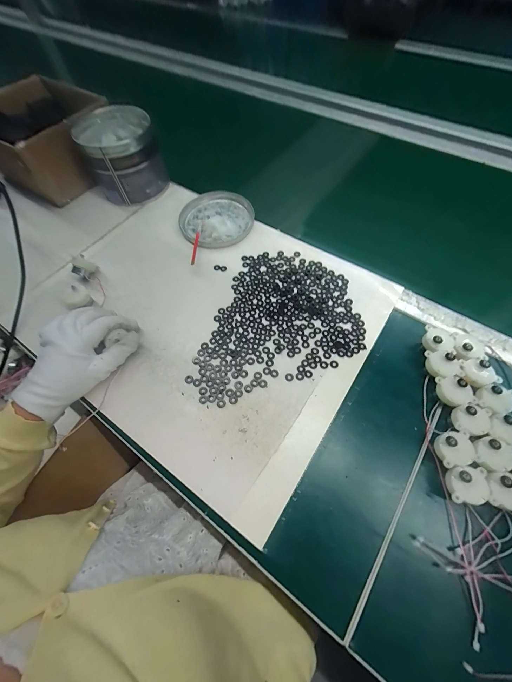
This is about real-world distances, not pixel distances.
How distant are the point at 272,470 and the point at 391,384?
0.18 meters

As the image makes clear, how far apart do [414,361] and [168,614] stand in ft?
1.16

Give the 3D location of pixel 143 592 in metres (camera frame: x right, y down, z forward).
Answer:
(-0.091, 0.204, 0.212)

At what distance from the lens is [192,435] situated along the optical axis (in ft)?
0.98

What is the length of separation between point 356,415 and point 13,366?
573mm

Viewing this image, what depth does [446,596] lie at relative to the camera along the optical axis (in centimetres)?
23.0

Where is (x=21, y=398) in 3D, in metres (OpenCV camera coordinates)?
(-0.259, 0.064, 0.289)

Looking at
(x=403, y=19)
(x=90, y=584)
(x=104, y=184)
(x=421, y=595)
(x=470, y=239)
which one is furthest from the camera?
(x=403, y=19)

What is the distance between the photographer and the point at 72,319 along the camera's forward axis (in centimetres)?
32.7

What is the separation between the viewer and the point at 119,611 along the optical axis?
0.632 feet

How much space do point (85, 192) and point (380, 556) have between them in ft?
2.24

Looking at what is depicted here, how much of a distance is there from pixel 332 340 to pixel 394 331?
8.6cm

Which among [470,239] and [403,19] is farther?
[403,19]

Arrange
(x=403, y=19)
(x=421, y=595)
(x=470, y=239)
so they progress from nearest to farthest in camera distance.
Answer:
(x=421, y=595)
(x=470, y=239)
(x=403, y=19)

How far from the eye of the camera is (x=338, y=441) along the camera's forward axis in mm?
293

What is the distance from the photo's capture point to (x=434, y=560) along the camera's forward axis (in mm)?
245

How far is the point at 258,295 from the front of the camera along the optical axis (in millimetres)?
390

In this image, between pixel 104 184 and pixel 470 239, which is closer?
pixel 104 184

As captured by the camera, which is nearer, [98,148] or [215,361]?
[215,361]

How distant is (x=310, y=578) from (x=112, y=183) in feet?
2.01

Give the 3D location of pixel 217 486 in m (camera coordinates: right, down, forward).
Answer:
(-0.040, 0.155, 0.277)

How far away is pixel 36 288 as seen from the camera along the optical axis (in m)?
0.39

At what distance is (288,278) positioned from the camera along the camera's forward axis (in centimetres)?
39.8
